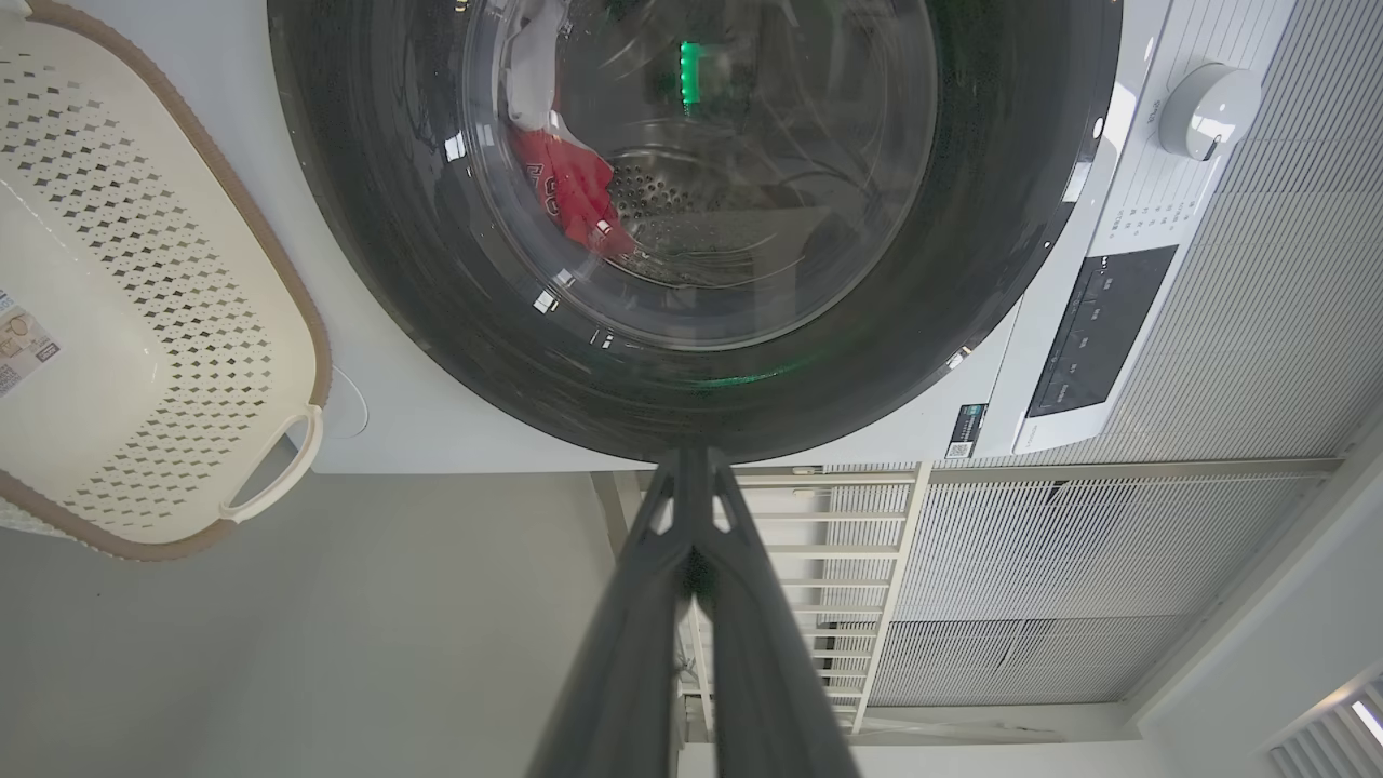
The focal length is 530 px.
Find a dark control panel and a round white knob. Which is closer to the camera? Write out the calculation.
Dark control panel: pixel (1097, 330), depth: about 41.9 cm
Round white knob: pixel (1208, 107), depth: about 31.2 cm
Depths: 31.2 < 41.9
Answer: round white knob
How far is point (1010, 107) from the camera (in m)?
0.29
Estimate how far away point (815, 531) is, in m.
1.75
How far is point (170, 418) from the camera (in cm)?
40.8
